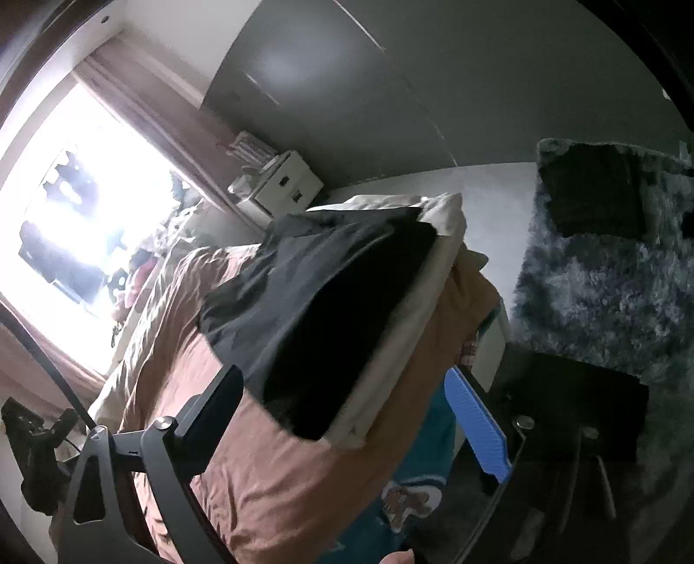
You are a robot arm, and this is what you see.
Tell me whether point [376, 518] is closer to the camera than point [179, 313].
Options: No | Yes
Yes
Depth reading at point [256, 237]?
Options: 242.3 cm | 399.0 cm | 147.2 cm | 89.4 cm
147.2 cm
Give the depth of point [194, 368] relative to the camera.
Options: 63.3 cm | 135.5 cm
63.3 cm
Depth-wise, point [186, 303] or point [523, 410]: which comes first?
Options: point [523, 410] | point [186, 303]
point [523, 410]
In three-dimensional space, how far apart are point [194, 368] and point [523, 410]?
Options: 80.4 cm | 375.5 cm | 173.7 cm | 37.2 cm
80.4 cm
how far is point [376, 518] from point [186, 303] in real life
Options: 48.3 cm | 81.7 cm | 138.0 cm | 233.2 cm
81.7 cm
